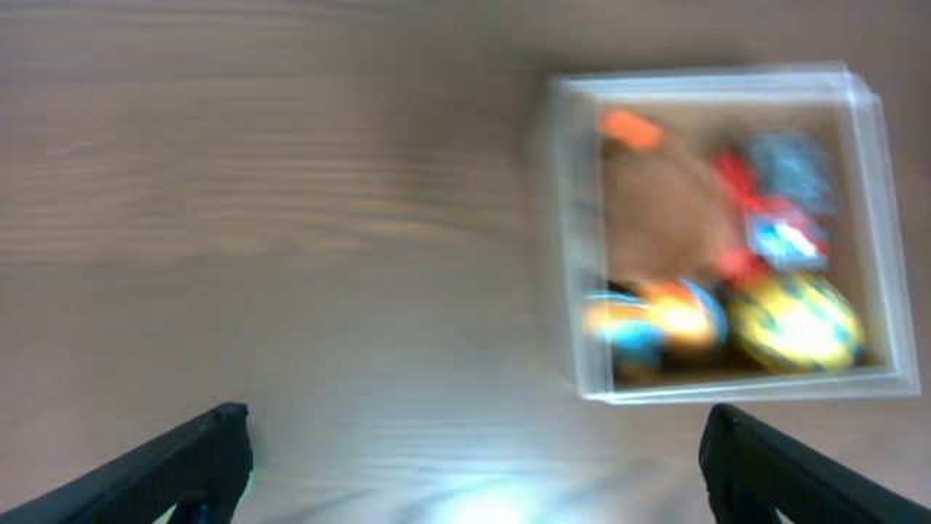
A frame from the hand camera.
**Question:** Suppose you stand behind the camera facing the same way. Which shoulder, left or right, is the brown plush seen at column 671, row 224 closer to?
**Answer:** right

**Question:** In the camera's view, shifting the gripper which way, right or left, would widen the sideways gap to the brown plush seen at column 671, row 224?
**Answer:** left

